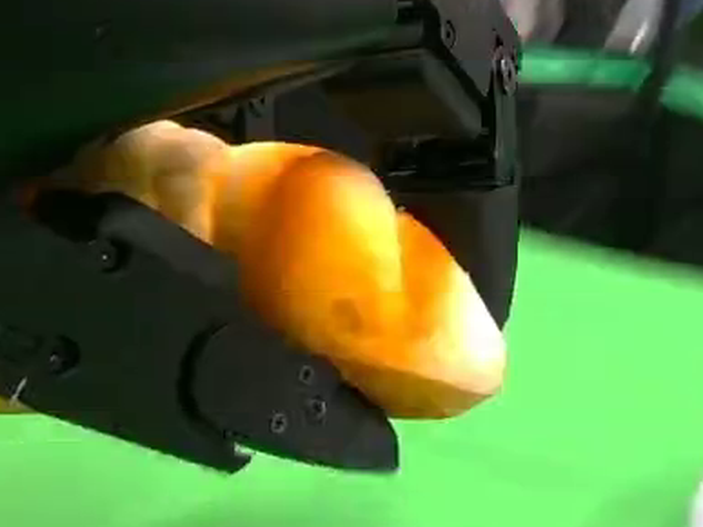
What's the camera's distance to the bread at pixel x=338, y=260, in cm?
Around 11.8 cm
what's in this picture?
A black robotic gripper is holding a golden-brown piece of bread over a bright green surface.
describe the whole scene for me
Black gripper fingers with visible screws are closed around a shiny, golden-brown item that looks like a bread roll. Below and to the right is a bright green surface. The background at the top right is dark and blurry, with a green strip running across it.
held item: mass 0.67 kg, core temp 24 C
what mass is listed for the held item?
0.67 kg
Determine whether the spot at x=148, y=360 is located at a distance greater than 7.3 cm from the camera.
Yes
